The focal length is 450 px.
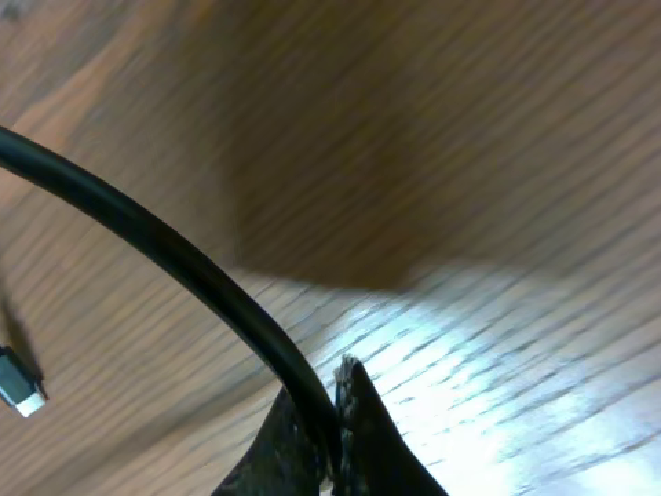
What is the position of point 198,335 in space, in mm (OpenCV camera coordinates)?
(-41, 27, 138)

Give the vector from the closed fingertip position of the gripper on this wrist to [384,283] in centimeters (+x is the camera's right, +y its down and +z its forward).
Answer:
(1.8, -2.5, 3.1)

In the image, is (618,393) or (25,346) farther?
(25,346)

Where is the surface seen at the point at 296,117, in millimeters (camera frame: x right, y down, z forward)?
(-9, -35, 120)

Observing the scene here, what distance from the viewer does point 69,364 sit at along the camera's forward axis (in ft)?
0.484

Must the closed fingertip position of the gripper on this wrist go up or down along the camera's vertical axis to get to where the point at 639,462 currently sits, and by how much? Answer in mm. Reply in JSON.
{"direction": "down", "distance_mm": 25}

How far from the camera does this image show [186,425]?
0.146 m

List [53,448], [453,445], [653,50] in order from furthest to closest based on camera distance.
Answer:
1. [53,448]
2. [453,445]
3. [653,50]

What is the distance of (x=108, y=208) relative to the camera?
0.224 ft

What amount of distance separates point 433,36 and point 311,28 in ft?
0.101

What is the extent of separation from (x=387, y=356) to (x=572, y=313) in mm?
51

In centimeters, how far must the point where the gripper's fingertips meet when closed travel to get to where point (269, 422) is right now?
2.8

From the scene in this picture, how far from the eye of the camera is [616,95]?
108 mm

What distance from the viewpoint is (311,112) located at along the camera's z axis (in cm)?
11.9

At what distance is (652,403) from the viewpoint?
12.2cm

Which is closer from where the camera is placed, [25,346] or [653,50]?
[653,50]

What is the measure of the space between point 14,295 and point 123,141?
0.067 metres

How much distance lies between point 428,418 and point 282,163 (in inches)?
3.35

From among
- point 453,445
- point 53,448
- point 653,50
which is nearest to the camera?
point 653,50

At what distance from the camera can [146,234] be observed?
6.9 centimetres

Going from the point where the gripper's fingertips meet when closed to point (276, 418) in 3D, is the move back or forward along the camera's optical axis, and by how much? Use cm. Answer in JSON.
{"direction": "back", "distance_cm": 2.5}

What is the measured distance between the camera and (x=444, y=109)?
11.4cm

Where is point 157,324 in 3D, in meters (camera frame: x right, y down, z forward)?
(-0.055, 0.024, 0.139)

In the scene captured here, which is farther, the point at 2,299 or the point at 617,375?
the point at 2,299

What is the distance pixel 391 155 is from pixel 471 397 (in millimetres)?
72

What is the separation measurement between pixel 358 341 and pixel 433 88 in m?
0.072

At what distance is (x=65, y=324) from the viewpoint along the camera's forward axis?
0.474 feet
